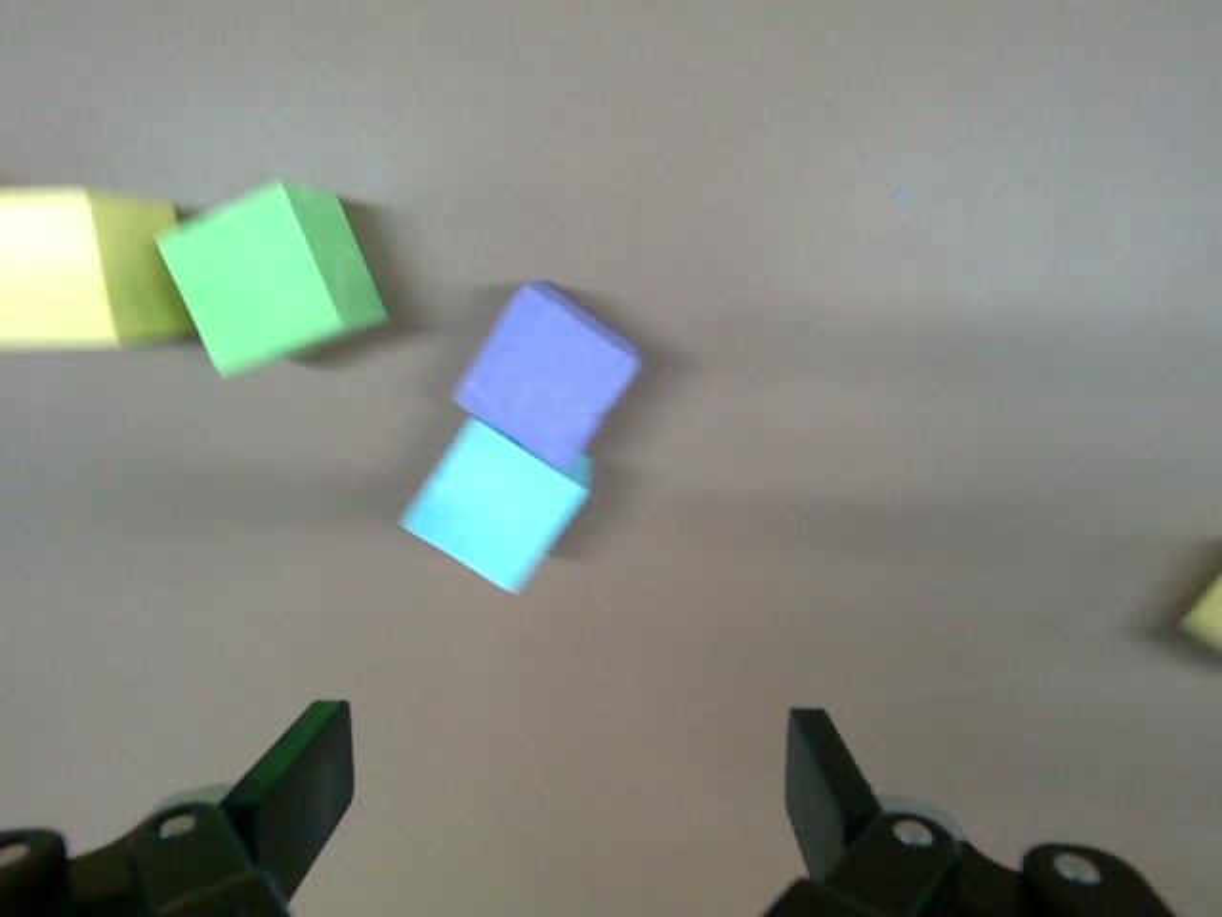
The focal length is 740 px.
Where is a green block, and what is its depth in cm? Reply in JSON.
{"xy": [270, 274], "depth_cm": 30.2}
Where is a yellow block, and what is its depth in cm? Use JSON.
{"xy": [65, 266], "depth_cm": 30.2}
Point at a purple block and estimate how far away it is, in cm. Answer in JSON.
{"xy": [548, 367], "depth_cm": 31.5}
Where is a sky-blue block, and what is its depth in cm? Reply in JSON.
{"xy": [491, 503], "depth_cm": 33.0}
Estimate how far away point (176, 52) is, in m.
0.333
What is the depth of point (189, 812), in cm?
10.4
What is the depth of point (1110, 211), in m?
0.353
